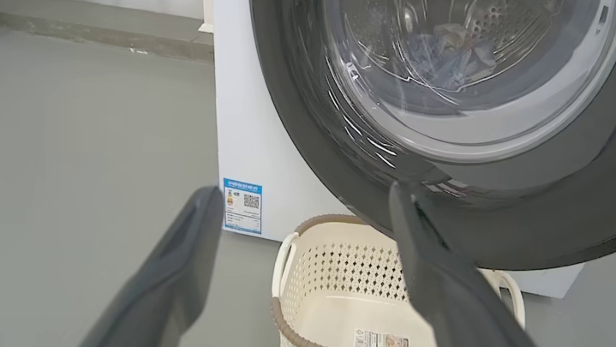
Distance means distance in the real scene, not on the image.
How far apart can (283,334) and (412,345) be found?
0.239 metres

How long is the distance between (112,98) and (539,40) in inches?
39.53

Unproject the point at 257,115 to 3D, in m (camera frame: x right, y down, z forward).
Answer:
(-0.071, -0.081, 0.583)

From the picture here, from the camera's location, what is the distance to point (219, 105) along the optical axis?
588mm

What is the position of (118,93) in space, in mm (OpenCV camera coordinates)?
(-506, -212, 1109)

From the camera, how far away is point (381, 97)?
1.771 ft

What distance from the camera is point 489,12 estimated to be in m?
0.467

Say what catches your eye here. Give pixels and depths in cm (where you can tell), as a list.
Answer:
- glass [449,58]
- door [299,75]: 51.0 cm

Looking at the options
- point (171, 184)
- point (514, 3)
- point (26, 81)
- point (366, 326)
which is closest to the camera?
point (514, 3)

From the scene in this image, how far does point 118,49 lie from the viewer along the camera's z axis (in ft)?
4.281

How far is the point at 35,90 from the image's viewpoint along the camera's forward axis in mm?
1093

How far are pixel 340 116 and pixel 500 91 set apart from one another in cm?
20.2

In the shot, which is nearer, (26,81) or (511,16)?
(511,16)

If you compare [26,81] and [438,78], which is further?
[26,81]

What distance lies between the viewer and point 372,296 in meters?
0.662

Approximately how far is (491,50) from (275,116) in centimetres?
29.1

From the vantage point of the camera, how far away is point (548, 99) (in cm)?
48.2

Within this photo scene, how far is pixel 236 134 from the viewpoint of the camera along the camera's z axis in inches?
24.15
